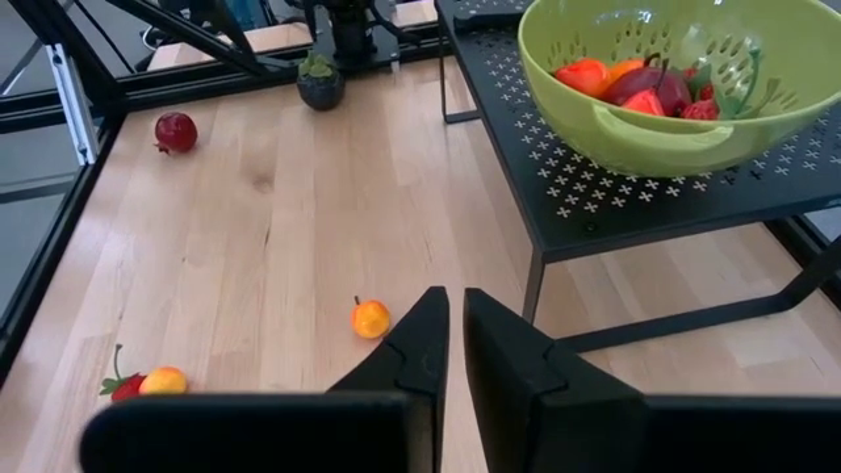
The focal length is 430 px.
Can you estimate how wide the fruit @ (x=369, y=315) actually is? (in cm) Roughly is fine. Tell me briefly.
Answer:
Around 3 cm across.
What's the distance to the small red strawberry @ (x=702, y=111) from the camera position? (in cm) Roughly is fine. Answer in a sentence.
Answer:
It's about 20 cm away.
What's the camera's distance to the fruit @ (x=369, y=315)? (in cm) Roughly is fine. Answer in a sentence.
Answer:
The fruit @ (x=369, y=315) sits about 35 cm away.
